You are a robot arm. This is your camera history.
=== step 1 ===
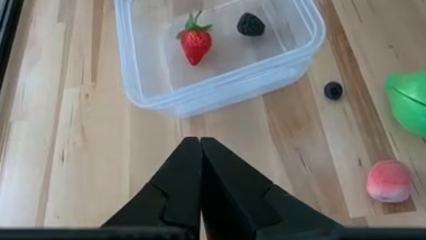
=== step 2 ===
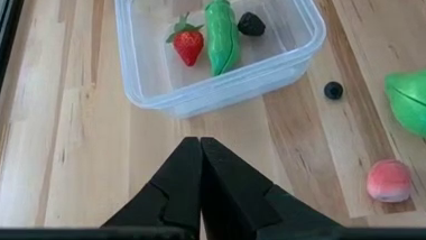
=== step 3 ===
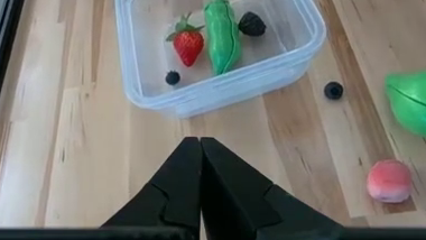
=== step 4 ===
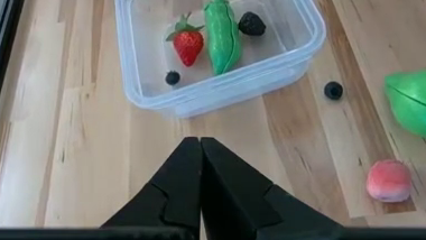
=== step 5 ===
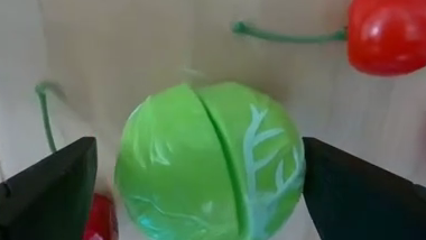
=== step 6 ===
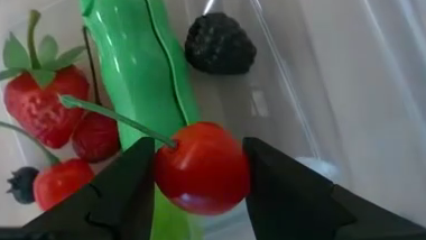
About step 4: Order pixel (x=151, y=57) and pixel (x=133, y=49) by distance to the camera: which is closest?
pixel (x=133, y=49)

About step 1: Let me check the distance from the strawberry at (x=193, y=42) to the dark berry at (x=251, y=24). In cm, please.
6.1 cm

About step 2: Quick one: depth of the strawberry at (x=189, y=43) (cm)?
35.9 cm

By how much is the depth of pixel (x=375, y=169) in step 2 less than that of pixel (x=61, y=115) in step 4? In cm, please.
11.1 cm

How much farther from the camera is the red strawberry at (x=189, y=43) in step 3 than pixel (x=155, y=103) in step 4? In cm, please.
6.9 cm

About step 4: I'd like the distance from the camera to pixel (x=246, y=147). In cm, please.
32.0 cm

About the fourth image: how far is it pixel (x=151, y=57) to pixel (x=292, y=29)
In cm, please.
14.6 cm

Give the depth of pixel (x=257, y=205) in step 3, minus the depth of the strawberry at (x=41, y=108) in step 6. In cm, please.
-5.8 cm

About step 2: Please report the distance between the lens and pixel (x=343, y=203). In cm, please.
28.2 cm

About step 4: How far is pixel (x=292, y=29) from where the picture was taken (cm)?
35.2 cm

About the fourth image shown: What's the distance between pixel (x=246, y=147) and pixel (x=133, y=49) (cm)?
13.4 cm

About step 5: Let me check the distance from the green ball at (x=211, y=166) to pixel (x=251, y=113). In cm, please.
1.7 cm

